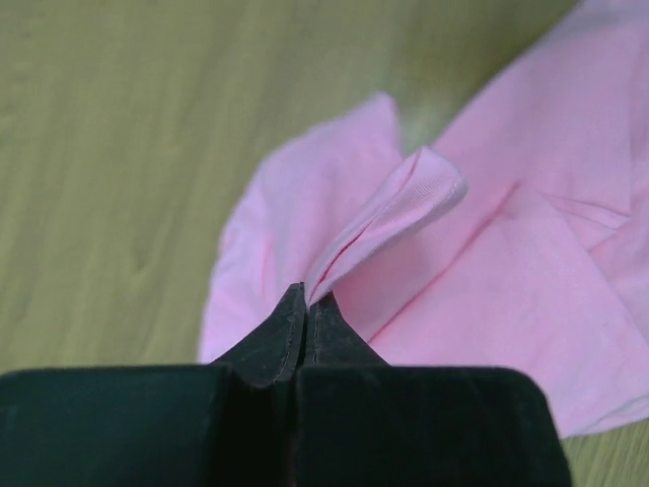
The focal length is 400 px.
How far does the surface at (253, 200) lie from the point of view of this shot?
31.0 cm.

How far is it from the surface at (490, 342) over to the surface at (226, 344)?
19.0 cm.

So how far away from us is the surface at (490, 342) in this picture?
25.4 cm.

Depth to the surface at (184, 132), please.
32.6 cm.

